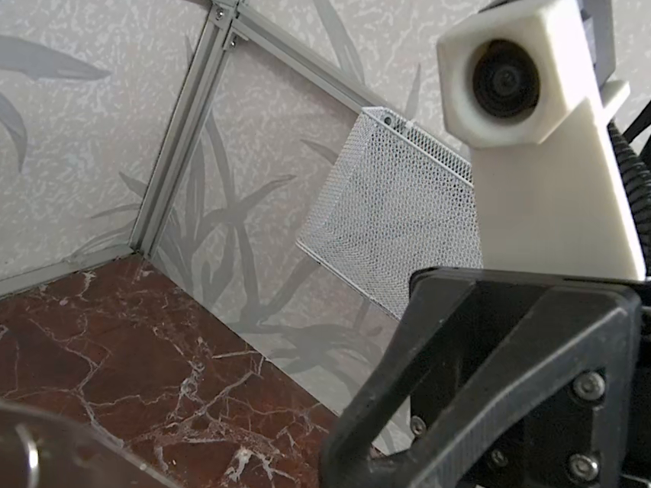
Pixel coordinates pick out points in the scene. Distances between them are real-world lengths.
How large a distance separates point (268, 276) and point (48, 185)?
1.057 feet

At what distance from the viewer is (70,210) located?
70.8 centimetres

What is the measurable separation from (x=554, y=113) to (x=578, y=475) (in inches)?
3.63

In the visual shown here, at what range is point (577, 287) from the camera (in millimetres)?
144

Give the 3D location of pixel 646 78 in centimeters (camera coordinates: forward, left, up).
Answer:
(59.0, -35.8, 16.8)

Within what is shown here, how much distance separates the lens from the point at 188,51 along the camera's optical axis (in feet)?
2.438

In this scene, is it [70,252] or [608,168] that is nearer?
[608,168]

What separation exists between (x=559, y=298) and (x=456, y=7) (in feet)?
1.933

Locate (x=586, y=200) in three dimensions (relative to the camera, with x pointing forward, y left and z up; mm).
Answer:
(151, -76, 11)

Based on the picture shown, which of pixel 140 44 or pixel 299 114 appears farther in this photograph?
pixel 299 114

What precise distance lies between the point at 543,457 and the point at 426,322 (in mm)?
48

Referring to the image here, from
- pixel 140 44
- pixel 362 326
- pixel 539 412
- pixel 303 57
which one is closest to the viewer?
pixel 539 412

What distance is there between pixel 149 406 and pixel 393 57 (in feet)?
1.653

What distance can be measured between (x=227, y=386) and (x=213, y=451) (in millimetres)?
108

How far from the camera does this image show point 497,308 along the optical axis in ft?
0.527

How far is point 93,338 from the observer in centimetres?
62.8

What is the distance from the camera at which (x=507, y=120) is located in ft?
0.496

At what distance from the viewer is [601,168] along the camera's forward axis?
0.145m

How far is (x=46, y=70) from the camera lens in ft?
1.871

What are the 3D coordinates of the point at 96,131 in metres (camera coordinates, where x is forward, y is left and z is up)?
(0.677, 0.291, 0.129)

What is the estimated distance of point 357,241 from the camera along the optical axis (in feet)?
2.275

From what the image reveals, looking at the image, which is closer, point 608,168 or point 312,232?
point 608,168

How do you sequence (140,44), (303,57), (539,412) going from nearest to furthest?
(539,412), (140,44), (303,57)
